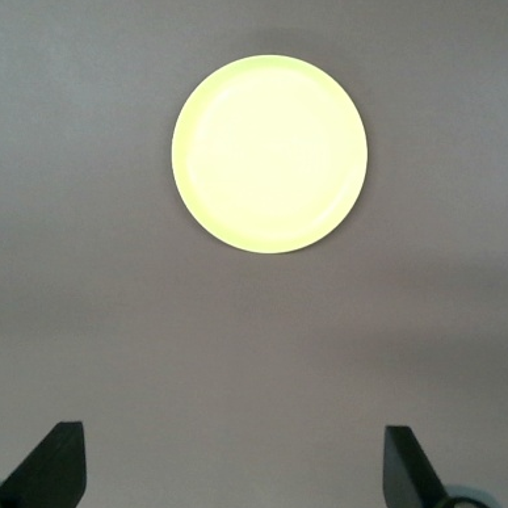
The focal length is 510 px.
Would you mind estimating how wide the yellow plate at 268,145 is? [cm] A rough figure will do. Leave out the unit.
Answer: 19
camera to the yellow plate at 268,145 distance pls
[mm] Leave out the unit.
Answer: 497
